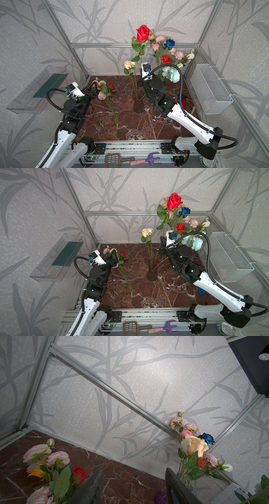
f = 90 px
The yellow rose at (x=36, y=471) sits 331 mm from the camera.
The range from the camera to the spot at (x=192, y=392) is 611 mm.
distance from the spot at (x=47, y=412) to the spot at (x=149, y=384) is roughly 576 mm
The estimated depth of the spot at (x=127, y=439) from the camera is 662 mm.
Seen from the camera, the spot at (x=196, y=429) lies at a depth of 575 mm.
